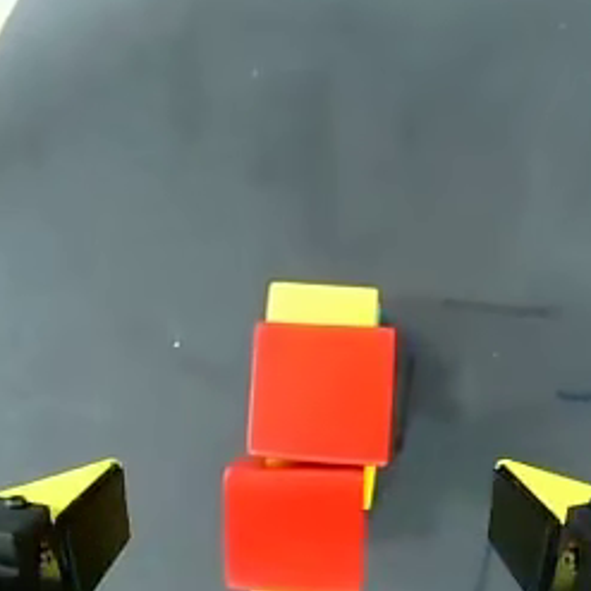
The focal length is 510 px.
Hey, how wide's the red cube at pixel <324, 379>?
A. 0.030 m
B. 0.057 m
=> A.
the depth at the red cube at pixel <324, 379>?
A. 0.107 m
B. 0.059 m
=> A.
